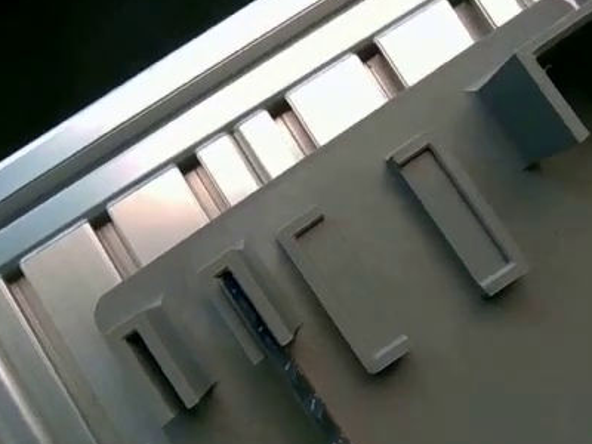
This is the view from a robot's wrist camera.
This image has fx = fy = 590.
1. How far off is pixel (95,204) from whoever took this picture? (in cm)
That's 22 centimetres.
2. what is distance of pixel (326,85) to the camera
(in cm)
It's about 22 centimetres away.
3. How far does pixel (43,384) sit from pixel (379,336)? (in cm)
Roughly 13 centimetres.
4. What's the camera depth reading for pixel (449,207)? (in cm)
20 centimetres.
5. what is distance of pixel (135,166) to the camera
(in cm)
It's roughly 22 centimetres from the lens.
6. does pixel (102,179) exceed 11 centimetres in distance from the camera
yes
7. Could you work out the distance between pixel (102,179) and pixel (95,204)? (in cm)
approx 1 centimetre
